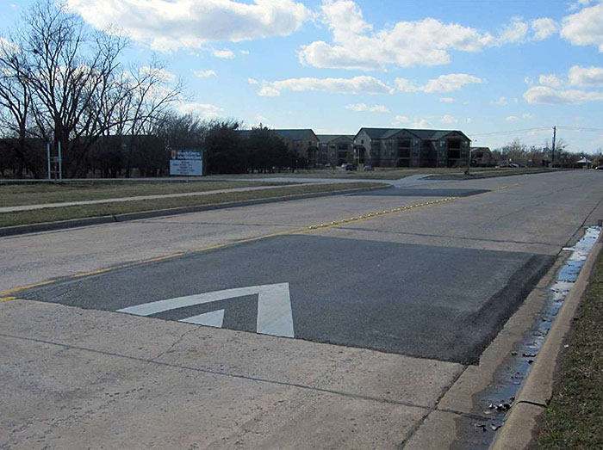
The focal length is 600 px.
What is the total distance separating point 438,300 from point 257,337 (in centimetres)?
260

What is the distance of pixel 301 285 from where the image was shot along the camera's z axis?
8.11m

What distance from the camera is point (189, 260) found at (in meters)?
9.78

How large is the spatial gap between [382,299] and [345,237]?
214 inches

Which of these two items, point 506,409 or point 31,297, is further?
point 31,297

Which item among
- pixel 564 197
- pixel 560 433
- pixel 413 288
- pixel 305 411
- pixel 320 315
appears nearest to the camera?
pixel 560 433

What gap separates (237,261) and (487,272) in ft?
12.9

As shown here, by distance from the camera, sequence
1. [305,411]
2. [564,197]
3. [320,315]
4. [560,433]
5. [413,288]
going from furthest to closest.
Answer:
[564,197] → [413,288] → [320,315] → [305,411] → [560,433]

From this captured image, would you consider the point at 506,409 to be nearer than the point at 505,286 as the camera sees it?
Yes

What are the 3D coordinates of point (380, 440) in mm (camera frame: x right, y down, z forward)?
(504, 1376, 3852)

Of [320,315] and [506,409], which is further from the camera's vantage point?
[320,315]

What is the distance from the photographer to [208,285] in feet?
26.1

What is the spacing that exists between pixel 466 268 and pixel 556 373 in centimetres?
491

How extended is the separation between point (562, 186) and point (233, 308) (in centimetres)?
3819

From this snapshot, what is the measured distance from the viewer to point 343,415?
166 inches

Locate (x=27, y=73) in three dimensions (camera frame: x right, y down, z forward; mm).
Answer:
(-24209, -13377, 53188)

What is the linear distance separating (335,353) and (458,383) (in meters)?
1.13

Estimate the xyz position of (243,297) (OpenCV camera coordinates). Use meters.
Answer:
(-0.71, 0.88, 7.36)

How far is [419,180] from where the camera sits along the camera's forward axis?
48.5 metres

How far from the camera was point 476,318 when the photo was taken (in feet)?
22.1

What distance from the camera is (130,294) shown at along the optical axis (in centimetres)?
745

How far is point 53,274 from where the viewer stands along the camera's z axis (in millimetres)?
8648

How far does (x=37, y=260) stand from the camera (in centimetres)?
993
